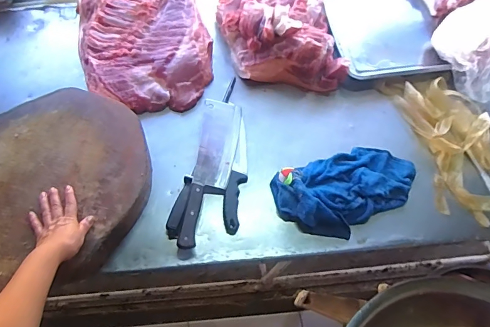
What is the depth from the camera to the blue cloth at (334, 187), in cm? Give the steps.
Edges: (277, 213), (416, 173)
Physical span parallel to the image plane ≈ 30.8 cm
Span in pixels = √((416 − 277)² + (213 − 173)²) = 145 px
Focal length ≈ 380 px
Distance = focal length × physical span ÷ span in pixels = 380 × 30.8 ÷ 145 = 80.7 cm
